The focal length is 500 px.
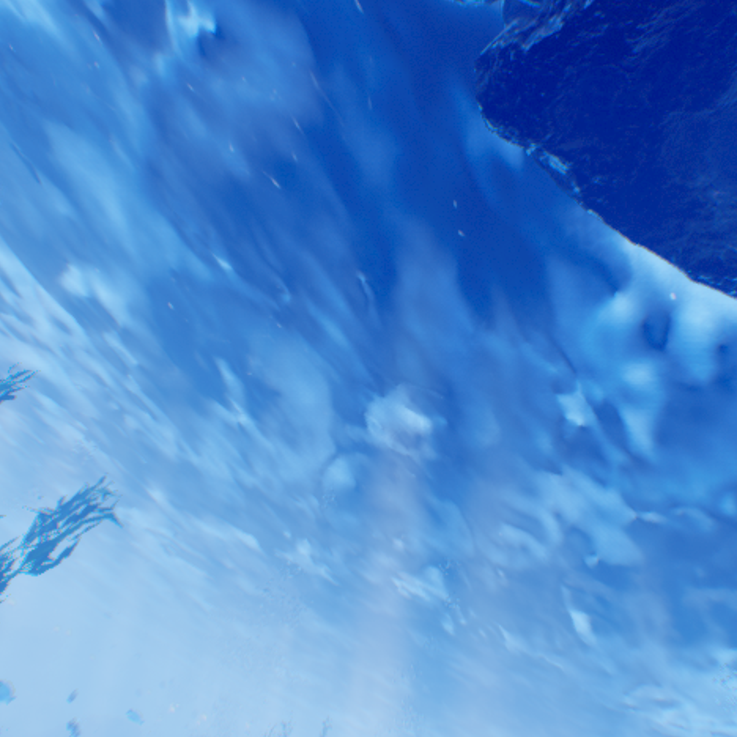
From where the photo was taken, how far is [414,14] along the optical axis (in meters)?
7.51

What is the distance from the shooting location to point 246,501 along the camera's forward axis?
2146cm

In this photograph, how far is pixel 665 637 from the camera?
48.3ft

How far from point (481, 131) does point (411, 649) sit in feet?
79.8

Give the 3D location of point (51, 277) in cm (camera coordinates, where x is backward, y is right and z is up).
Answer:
(-1665, -985, 280)

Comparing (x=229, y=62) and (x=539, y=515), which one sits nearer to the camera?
(x=229, y=62)

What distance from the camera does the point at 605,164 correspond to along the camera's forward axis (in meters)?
6.30

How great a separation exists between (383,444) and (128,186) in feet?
30.2

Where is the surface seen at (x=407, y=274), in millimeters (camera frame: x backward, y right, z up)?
(-10499, 840, 1934)

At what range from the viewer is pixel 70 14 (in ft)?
33.5

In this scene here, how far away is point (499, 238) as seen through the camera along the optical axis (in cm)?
907

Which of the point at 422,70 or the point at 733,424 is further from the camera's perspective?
the point at 733,424

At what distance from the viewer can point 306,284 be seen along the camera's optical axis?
39.2ft

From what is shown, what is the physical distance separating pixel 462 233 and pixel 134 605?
50048 mm

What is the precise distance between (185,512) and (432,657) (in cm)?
1407

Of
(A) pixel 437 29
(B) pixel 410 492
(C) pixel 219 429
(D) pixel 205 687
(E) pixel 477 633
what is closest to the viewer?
(A) pixel 437 29

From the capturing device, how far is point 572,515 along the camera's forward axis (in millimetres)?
13027

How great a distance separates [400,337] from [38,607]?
301 ft

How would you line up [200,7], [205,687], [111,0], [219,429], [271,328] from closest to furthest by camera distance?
[200,7] < [111,0] < [271,328] < [219,429] < [205,687]

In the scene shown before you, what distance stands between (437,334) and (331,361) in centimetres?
334

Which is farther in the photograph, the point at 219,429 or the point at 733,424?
the point at 219,429

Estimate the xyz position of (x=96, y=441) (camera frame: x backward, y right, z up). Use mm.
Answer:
(-24213, -12433, -3428)

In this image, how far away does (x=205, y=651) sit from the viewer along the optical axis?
47.4 metres
